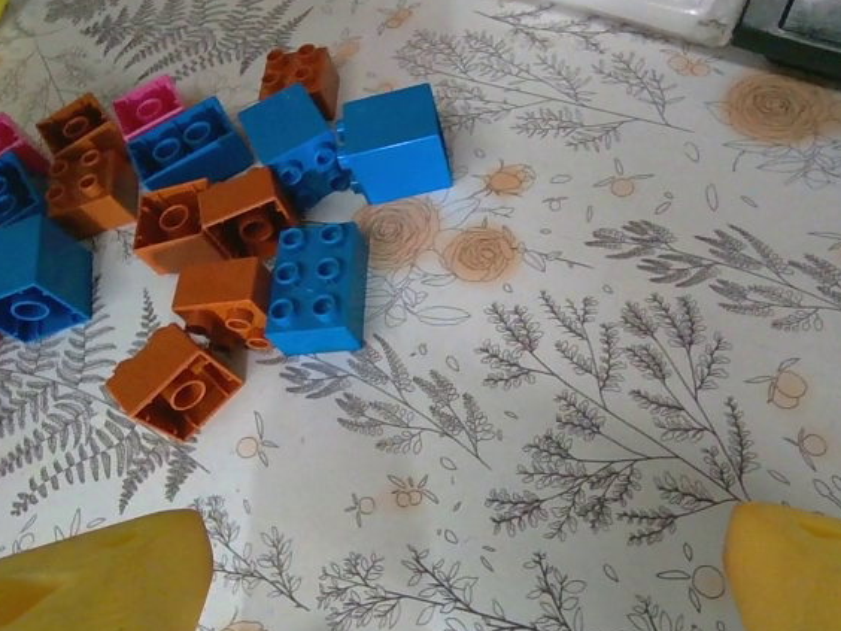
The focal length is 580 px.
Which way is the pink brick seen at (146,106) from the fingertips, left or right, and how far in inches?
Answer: left 6.1
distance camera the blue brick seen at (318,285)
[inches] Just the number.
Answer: 8.6
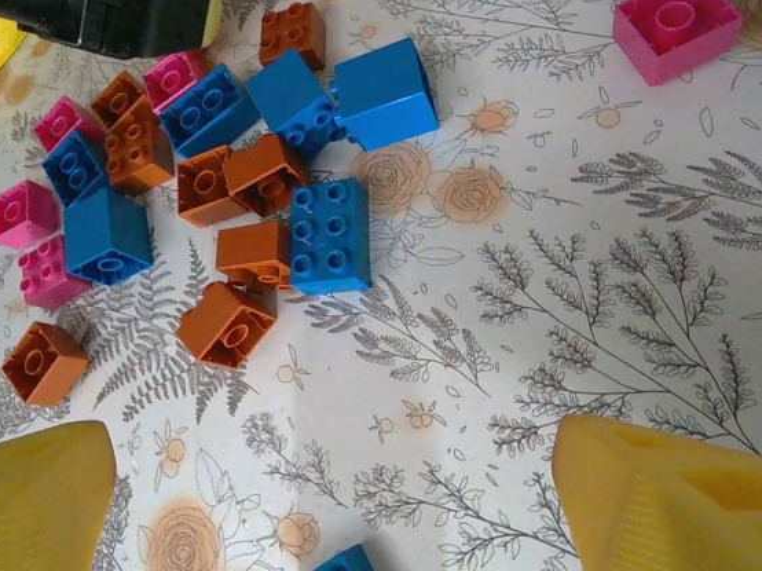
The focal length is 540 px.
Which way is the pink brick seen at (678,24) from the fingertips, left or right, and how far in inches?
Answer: right 5.5
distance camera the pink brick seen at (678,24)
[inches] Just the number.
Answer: 8.3
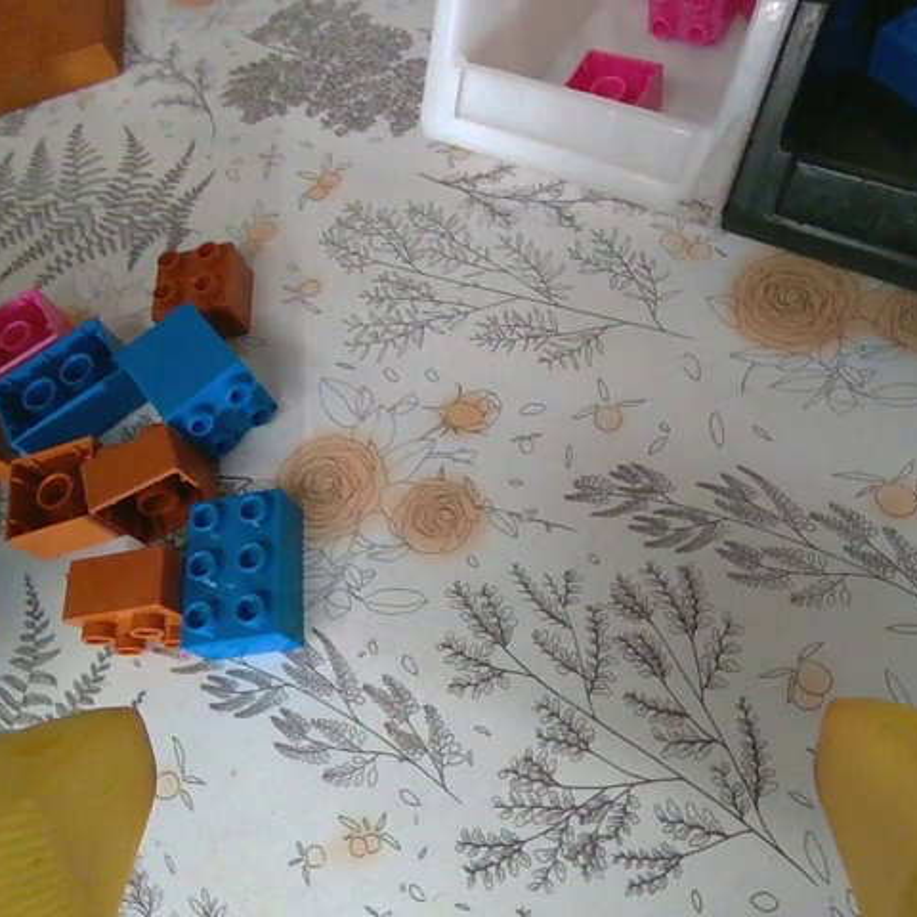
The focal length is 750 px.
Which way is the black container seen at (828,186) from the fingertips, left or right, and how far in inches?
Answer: right 4.2
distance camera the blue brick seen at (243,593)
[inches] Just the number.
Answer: 8.9
